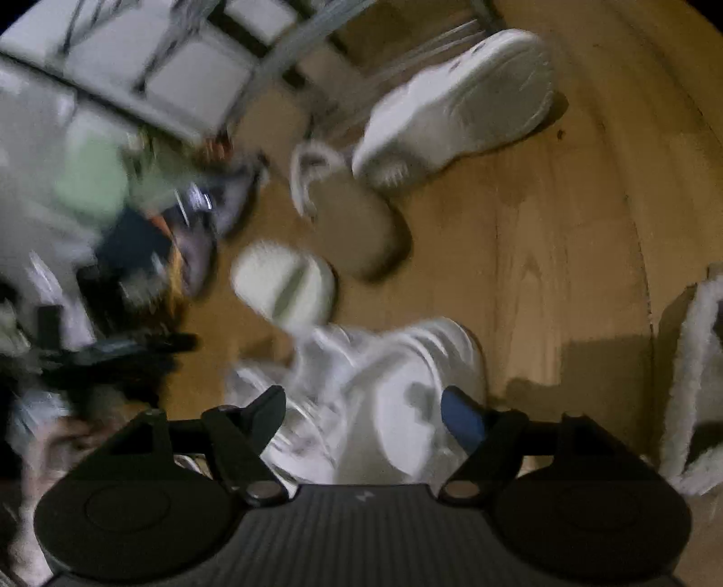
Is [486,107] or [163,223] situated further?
[163,223]

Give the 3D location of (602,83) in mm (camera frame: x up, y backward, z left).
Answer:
(280, -266, -297)

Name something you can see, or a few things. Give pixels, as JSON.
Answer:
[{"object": "white sneaker", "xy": [384, 388]}]

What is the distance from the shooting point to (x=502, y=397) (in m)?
0.25

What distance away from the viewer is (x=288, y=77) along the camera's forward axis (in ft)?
1.84

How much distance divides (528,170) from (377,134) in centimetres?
17.4

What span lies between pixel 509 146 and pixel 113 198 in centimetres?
121.6

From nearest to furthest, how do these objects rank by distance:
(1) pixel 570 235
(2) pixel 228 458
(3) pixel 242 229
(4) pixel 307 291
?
(2) pixel 228 458, (1) pixel 570 235, (4) pixel 307 291, (3) pixel 242 229

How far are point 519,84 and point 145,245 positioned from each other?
0.94 metres

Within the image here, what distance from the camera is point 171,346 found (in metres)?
0.26

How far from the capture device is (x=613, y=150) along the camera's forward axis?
244mm

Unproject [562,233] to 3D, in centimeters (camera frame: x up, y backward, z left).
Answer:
(6.8, -26.2, -18.1)

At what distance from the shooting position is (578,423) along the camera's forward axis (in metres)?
0.08

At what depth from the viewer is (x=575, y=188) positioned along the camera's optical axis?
0.872 ft

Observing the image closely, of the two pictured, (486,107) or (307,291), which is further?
(307,291)

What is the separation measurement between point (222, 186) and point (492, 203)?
666 mm

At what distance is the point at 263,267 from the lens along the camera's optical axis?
43.3 centimetres

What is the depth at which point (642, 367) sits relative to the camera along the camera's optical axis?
183mm
